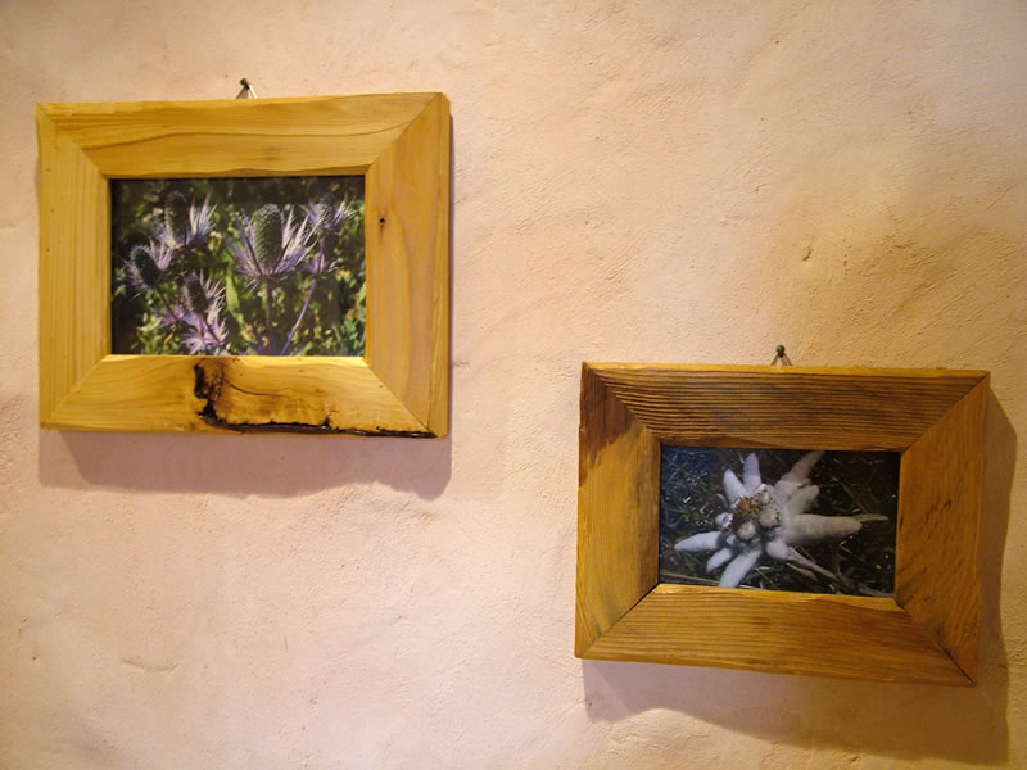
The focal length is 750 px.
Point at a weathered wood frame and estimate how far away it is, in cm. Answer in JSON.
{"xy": [248, 152], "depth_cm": 45.7}
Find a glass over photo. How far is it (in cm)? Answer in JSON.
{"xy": [239, 266], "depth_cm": 46.4}
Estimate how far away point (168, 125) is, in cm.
46.1
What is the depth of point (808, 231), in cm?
44.0
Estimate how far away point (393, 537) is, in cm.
47.0
